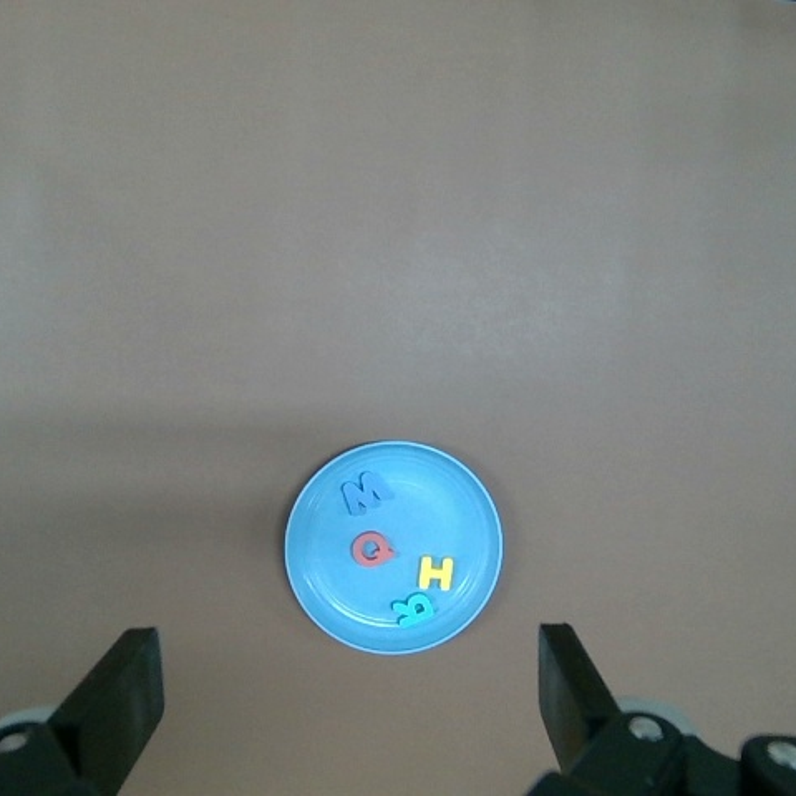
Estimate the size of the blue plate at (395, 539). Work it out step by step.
Real span ≈ 19.6 cm
Opposite edges: (286, 548), (501, 548)
Span in pixels = 501 - 286 = 215 px
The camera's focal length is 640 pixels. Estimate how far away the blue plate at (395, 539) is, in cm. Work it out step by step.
Distance = focal length · real span / span in pixels = 640 · 19.6 / 215 = 58.3 cm
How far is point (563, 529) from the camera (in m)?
0.608
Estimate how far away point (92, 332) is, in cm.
57.9
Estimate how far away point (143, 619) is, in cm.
59.9
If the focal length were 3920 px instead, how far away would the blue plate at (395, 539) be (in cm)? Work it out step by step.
Distance = focal length · real span / span in pixels = 3920 · 19.6 / 215 = 357.4 cm
